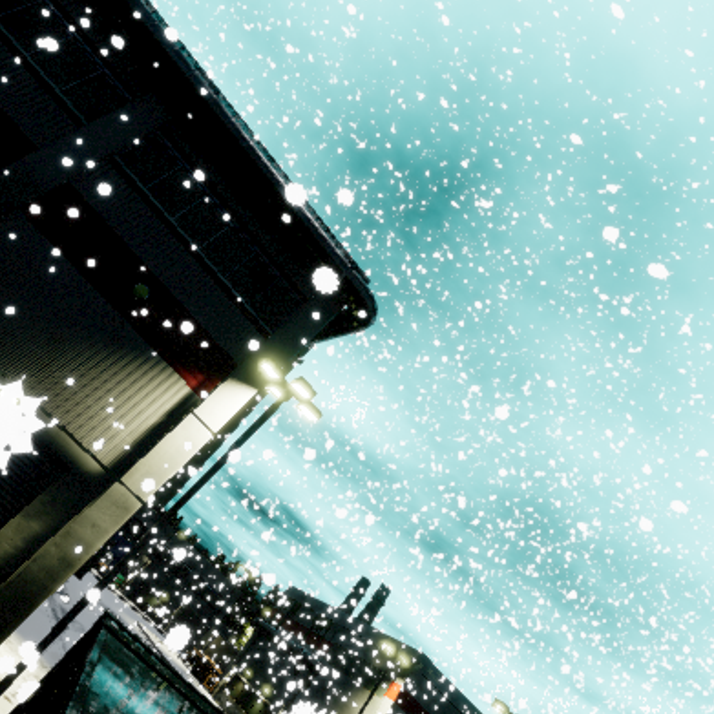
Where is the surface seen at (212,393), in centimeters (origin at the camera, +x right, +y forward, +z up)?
(-416, 1838, -94)

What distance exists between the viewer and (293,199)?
7.06 feet

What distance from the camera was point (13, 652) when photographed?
20.3 meters

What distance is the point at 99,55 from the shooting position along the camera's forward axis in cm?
1775

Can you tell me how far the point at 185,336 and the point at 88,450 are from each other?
3922mm

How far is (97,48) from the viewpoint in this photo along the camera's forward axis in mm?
17737

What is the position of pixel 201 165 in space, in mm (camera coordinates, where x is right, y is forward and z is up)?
(-4825, 18961, 6243)

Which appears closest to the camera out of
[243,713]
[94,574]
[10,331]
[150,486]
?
[150,486]

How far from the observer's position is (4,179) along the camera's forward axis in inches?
639

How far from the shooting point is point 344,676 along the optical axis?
47632 mm

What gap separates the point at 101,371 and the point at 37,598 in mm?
5622

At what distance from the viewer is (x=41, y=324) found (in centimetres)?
1661

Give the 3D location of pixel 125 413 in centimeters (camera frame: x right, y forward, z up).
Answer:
(-625, 1741, -141)

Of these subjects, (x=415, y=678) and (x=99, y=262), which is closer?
(x=99, y=262)

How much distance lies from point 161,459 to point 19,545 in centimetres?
361

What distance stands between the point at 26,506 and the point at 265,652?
155 ft

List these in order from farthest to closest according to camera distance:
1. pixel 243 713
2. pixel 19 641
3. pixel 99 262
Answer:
1. pixel 243 713
2. pixel 19 641
3. pixel 99 262

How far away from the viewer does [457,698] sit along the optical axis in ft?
146

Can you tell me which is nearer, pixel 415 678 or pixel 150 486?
pixel 150 486

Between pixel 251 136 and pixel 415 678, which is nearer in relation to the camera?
pixel 251 136

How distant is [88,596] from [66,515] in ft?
42.1

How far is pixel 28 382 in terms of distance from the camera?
645 inches

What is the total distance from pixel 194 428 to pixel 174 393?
1.17 metres
